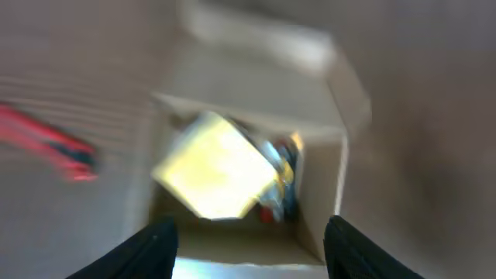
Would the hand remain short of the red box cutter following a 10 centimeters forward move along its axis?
yes
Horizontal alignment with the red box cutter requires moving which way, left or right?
left
